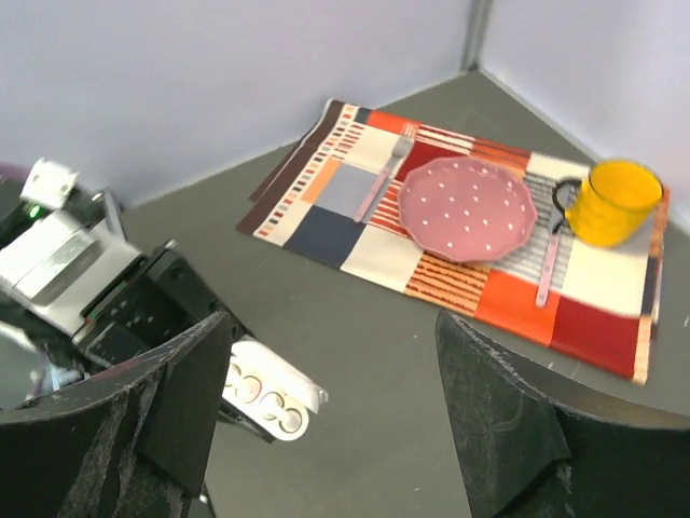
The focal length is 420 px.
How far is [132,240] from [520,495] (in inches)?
25.93

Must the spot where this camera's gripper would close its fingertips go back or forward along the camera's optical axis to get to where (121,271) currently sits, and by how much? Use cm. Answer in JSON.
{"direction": "forward", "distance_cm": 10.2}

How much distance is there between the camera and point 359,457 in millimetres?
451

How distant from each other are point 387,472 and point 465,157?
0.47m

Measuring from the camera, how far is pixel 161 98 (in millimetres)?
627

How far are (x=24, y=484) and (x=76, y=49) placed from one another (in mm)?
635

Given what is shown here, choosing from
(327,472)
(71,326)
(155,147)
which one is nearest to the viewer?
(71,326)

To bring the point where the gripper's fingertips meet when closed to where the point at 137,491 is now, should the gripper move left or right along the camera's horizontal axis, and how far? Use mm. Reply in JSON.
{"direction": "left", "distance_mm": 35}

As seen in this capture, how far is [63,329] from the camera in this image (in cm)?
23.5

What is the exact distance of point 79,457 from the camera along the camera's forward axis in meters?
0.06

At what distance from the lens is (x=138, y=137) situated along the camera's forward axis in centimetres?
65.5

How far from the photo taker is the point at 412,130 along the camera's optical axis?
2.361 ft

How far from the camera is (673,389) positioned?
1.552 ft

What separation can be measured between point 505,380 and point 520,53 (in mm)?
820

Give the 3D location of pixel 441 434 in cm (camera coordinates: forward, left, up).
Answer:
(45.9, -10.5, -18.7)

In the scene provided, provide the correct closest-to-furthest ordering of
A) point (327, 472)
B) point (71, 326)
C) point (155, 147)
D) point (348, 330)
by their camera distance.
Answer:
point (71, 326)
point (327, 472)
point (348, 330)
point (155, 147)

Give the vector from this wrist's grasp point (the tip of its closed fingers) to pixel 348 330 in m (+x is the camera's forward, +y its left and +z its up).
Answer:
(0.383, -0.009, -0.065)

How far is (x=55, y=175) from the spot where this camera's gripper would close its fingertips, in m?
0.17

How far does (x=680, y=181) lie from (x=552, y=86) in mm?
254

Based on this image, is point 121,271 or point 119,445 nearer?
point 119,445

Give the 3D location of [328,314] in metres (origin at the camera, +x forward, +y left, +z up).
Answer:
(0.546, 0.021, -0.067)

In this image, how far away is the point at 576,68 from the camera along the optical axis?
26.18 inches

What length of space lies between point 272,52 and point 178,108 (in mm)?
170

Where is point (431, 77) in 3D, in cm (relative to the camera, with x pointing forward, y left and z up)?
(85.8, -17.7, 37.8)

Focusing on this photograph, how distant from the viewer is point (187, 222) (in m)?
0.64

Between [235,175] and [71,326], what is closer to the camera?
[71,326]
